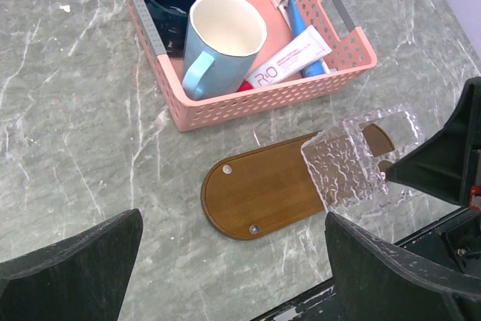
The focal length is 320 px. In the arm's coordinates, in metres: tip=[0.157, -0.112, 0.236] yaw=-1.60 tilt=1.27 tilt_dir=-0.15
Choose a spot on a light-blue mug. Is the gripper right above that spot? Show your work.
Light-blue mug: pixel (225, 40)
Where the gripper would land: (165, 264)
Offset right in the picture: about 0.025 m
Offset up in the picture: about 0.217 m
Picture right, in the arm's axes = (cos(yaw), sin(yaw)) = (cos(-1.60), sin(-1.60)) = (-0.029, -1.000)
Picture up, in the arm's axes = (-sin(yaw), cos(yaw)) = (1.000, -0.029)
Move = offset right * picture right + offset up * picture up = 0.025 * (-0.029, -1.000) + 0.217 * (1.000, -0.029) = (0.216, -0.031) m
Goal = tip + move = (0.157, -0.112) + (0.216, -0.031) = (0.373, -0.143) m
Length of the move = sqrt(0.216^2 + (-0.031)^2) = 0.218 m
Lined up (within 0.02 m)? 0.218 >= 0.02, so no
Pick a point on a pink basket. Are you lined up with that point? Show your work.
Pink basket: pixel (352, 59)
Where the gripper would land: (165, 264)
Offset right in the picture: about 0.228 m
Offset up in the picture: about 0.296 m
Picture right, in the arm's axes = (cos(yaw), sin(yaw)) = (cos(-1.60), sin(-1.60)) = (-0.029, -1.000)
Picture up, in the arm's axes = (-sin(yaw), cos(yaw)) = (1.000, -0.029)
Move = offset right * picture right + offset up * picture up = 0.228 * (-0.029, -1.000) + 0.296 * (1.000, -0.029) = (0.289, -0.237) m
Goal = tip + move = (0.157, -0.112) + (0.289, -0.237) = (0.446, -0.349) m
Length of the move = sqrt(0.289^2 + (-0.237)^2) = 0.374 m
Lined up (within 0.02 m)? 0.374 >= 0.02, so no
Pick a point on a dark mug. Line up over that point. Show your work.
Dark mug: pixel (175, 21)
Where the gripper would land: (165, 264)
Offset right in the picture: about -0.026 m, after correcting for the viewing angle (in raw pixels, the point is right of the landing spot)
Offset up in the picture: about 0.263 m
Picture right, in the arm's axes = (cos(yaw), sin(yaw)) = (cos(-1.60), sin(-1.60)) = (-0.029, -1.000)
Picture up, in the arm's axes = (-sin(yaw), cos(yaw)) = (1.000, -0.029)
Move = offset right * picture right + offset up * picture up = -0.026 * (-0.029, -1.000) + 0.263 * (1.000, -0.029) = (0.264, 0.018) m
Goal = tip + move = (0.157, -0.112) + (0.264, 0.018) = (0.421, -0.094) m
Length of the move = sqrt(0.264^2 + 0.018^2) = 0.265 m
Already lined up (within 0.02 m)? 0.265 >= 0.02, so no
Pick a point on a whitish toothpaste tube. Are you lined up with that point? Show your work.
Whitish toothpaste tube: pixel (308, 48)
Where the gripper would land: (165, 264)
Offset right in the picture: about 0.162 m
Offset up in the picture: about 0.303 m
Picture right, in the arm's axes = (cos(yaw), sin(yaw)) = (cos(-1.60), sin(-1.60)) = (-0.029, -1.000)
Picture up, in the arm's axes = (-sin(yaw), cos(yaw)) = (1.000, -0.029)
Move = offset right * picture right + offset up * picture up = 0.162 * (-0.029, -1.000) + 0.303 * (1.000, -0.029) = (0.298, -0.171) m
Goal = tip + move = (0.157, -0.112) + (0.298, -0.171) = (0.455, -0.283) m
Length of the move = sqrt(0.298^2 + (-0.171)^2) = 0.344 m
Lined up (within 0.02 m)? 0.344 >= 0.02, so no
